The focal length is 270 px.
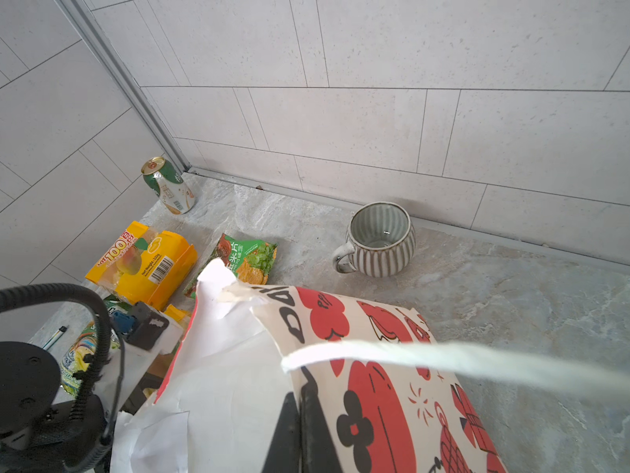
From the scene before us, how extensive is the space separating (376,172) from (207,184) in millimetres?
427

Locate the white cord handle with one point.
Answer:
(467,360)

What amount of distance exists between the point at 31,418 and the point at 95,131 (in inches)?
24.43

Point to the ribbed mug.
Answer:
(380, 239)

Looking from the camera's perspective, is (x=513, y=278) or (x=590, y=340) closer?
(x=590, y=340)

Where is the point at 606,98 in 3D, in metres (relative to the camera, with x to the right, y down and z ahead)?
(0.280, -0.124, 0.283)

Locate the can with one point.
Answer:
(167,184)

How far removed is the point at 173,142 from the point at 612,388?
91.4cm

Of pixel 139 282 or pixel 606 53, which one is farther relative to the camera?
pixel 139 282

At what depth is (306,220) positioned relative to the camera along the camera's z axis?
526mm

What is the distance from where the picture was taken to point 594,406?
0.944 feet

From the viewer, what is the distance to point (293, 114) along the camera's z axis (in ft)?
1.548

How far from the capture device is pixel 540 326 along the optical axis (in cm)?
34.2

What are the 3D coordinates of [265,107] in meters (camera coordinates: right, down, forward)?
(-0.092, -0.215, 0.488)

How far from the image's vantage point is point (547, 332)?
336 mm

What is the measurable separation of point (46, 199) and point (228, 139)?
39.5 centimetres

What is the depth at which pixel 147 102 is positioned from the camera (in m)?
0.640

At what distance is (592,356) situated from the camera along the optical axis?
0.314m

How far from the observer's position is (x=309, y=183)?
58.5 centimetres

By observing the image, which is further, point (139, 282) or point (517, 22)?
point (139, 282)
